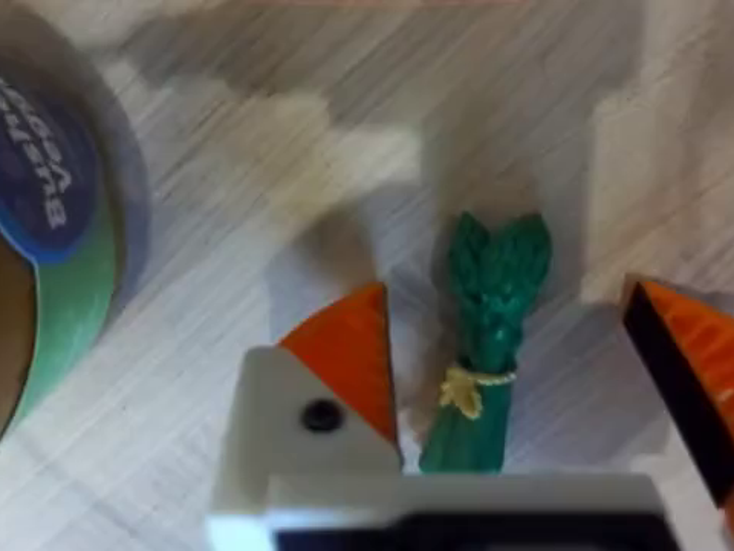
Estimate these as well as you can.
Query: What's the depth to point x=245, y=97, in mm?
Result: It's roughly 185 mm from the lens.
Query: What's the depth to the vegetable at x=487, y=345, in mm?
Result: It's roughly 180 mm from the lens.
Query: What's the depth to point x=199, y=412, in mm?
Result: It's roughly 213 mm from the lens.
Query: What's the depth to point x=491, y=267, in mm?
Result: It's roughly 169 mm from the lens.
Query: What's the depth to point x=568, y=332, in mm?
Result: It's roughly 203 mm from the lens.
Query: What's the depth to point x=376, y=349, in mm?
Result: It's roughly 162 mm from the lens.
